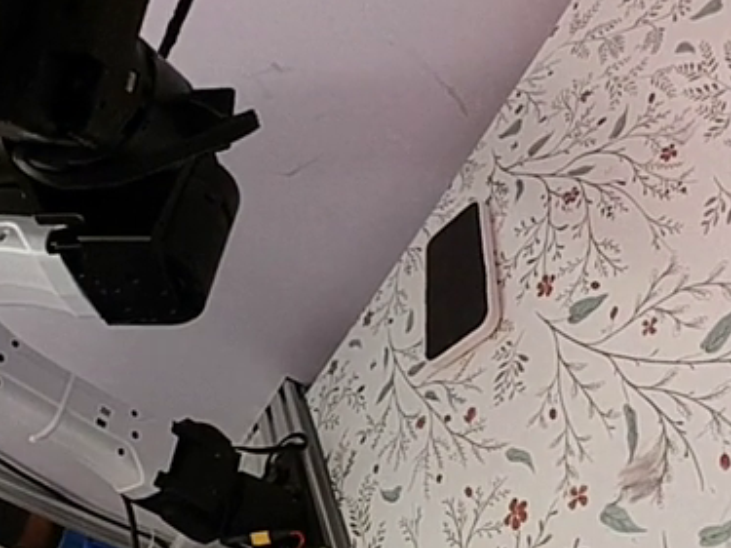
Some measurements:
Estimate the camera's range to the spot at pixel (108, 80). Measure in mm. 158
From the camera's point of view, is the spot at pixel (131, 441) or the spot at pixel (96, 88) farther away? spot at pixel (131, 441)
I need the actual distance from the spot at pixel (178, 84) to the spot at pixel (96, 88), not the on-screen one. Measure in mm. 86
